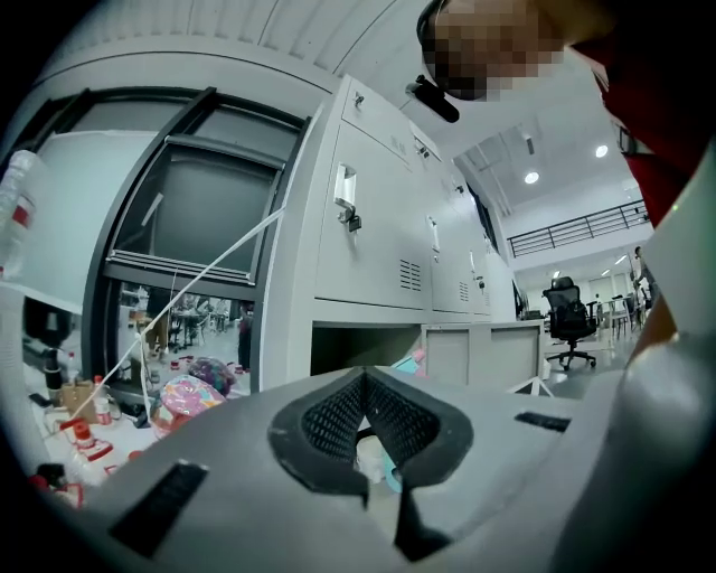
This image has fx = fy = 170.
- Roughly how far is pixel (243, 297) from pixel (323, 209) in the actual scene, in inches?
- Approx. 29.1 inches
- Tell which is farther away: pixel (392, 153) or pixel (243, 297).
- Pixel (243, 297)
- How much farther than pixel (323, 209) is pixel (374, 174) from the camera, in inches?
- Approx. 3.5 inches
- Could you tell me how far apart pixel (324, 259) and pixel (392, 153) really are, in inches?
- Approx. 16.2 inches
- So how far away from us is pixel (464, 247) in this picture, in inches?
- Approx. 23.4 inches
